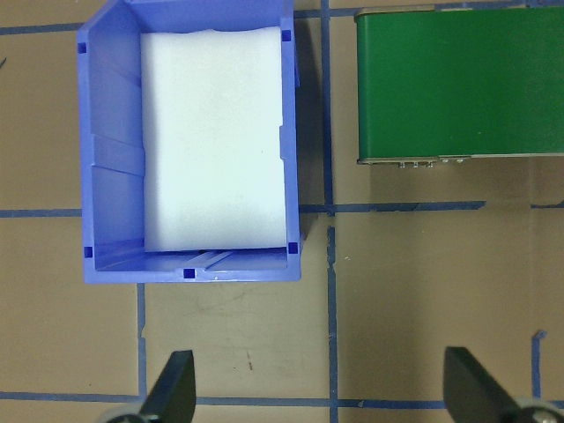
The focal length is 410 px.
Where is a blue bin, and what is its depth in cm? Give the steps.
Location: (112, 154)
Edge pixels: (81, 143), (295, 137)
Size in the image = sqrt((295 - 81)^2 + (143 - 137)^2) = 214 px
Actual size ≈ 19.9 cm
Distance = focal length * actual size / size in the image = 410 * 19.9 / 214 = 38.1 cm
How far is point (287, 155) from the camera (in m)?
0.366
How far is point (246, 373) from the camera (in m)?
0.511
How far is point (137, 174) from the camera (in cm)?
46.1
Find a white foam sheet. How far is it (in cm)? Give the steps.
Location: (212, 83)
Edge pixels: (209, 30), (215, 248)
Size in the image = sqrt((215 - 209)^2 + (248 - 30)^2) = 218 px
Actual size ≈ 25.3 cm
Distance = focal length * actual size / size in the image = 410 * 25.3 / 218 = 47.6 cm
